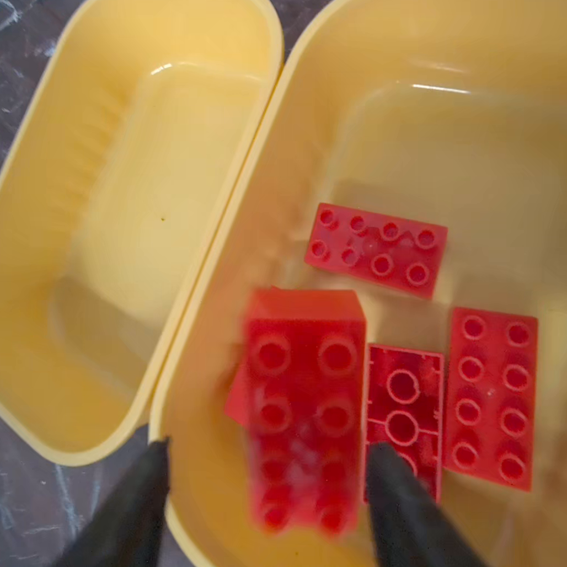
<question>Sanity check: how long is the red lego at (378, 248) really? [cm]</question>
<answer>6.2 cm</answer>
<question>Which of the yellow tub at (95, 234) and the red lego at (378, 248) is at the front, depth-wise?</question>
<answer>The red lego</answer>
